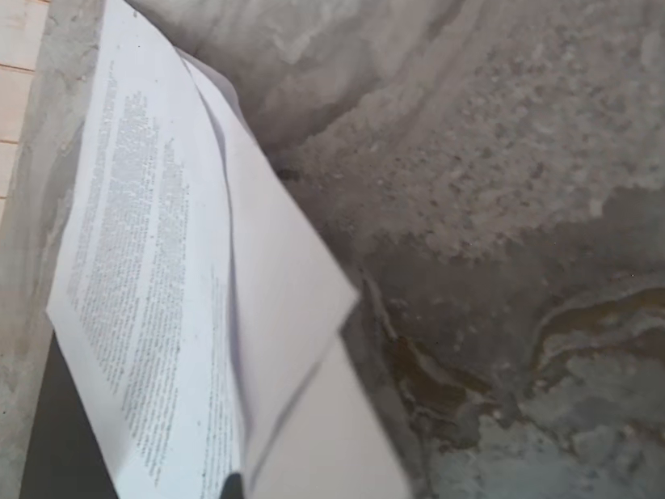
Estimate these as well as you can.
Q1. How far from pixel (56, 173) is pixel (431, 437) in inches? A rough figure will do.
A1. Taking depth into account, pixel (431, 437) and pixel (56, 173) are 13 inches apart.

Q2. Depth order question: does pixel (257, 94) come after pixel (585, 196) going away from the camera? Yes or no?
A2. yes

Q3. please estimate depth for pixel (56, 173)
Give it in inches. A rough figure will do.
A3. The camera is separated from pixel (56, 173) by 14 inches.

